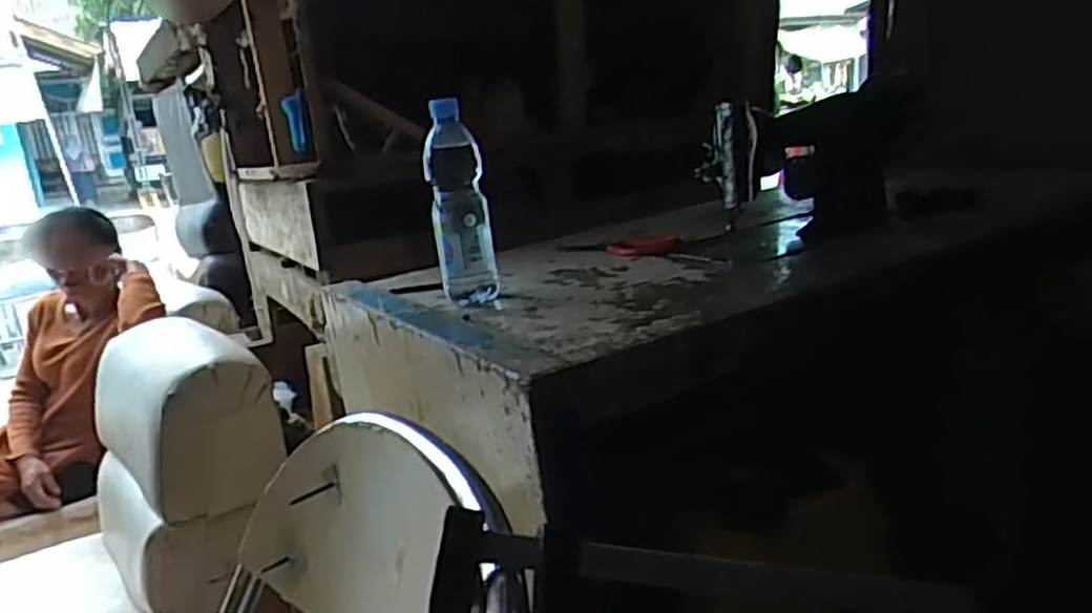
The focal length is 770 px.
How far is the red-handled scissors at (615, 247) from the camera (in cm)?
109.8
